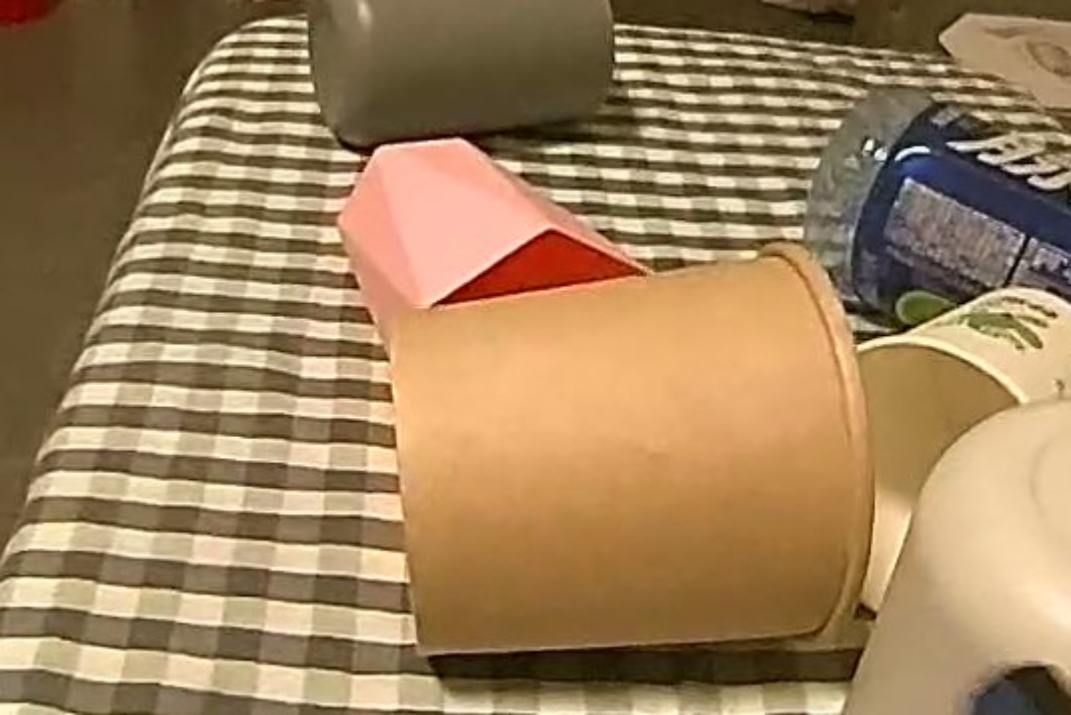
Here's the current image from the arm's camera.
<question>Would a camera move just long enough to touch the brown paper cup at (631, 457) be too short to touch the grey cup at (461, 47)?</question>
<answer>yes</answer>
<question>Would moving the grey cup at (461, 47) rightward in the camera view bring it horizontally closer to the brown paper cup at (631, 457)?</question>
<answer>yes</answer>
